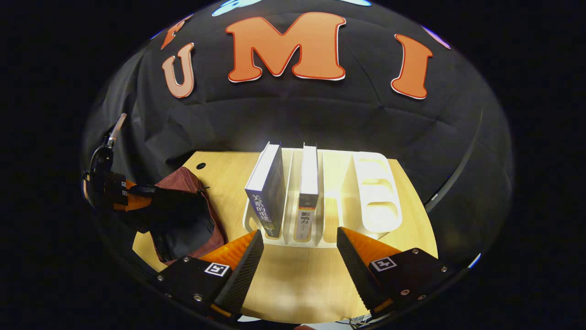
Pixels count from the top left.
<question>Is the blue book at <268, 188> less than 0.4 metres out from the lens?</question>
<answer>Yep</answer>
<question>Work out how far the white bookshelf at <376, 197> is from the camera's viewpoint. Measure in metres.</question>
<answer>About 0.280 metres from the camera.</answer>
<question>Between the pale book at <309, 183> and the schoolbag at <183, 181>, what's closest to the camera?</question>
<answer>The pale book is in front.</answer>
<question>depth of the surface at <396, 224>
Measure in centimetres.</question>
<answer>Maybe 22.5 centimetres.</answer>
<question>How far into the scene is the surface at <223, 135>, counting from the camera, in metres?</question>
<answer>Roughly 0.584 metres from the viewpoint.</answer>
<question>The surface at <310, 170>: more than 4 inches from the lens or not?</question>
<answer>Yep</answer>
